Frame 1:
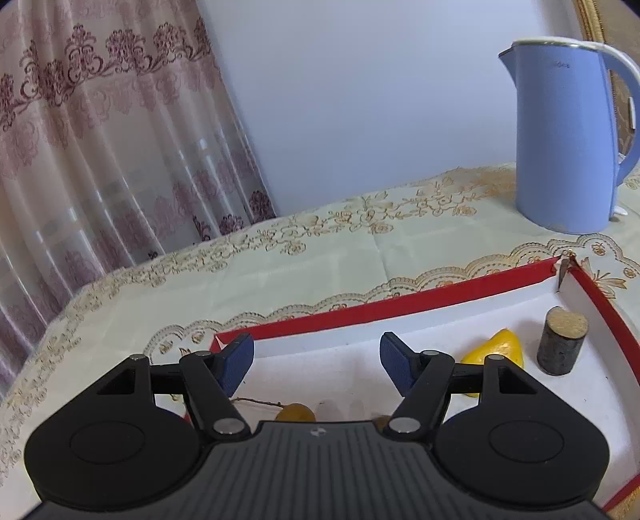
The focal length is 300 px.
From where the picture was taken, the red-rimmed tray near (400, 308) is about 0.22 m away.
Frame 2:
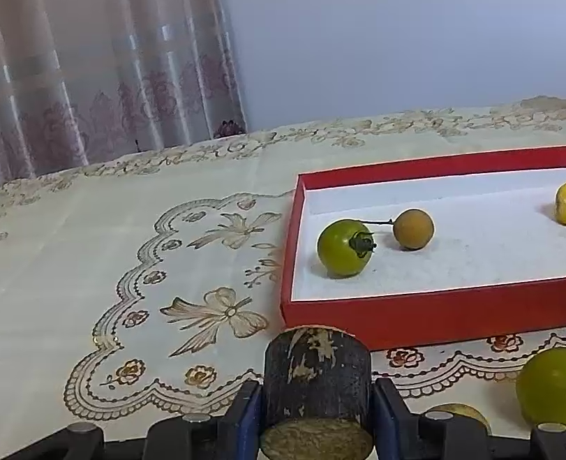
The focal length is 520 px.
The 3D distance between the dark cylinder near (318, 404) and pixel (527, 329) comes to 0.17 m.
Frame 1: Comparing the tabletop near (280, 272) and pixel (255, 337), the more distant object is the tabletop near (280, 272).
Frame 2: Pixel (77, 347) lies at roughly 0.30 m from the camera.
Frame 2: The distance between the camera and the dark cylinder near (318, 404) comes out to 0.12 m.
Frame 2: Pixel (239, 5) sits 1.30 m from the camera.
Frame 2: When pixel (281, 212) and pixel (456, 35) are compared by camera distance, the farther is pixel (456, 35).
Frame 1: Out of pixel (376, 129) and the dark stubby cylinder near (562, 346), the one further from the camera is pixel (376, 129).
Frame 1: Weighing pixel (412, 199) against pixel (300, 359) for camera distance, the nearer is pixel (300, 359).
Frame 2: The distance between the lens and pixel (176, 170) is 0.59 m.
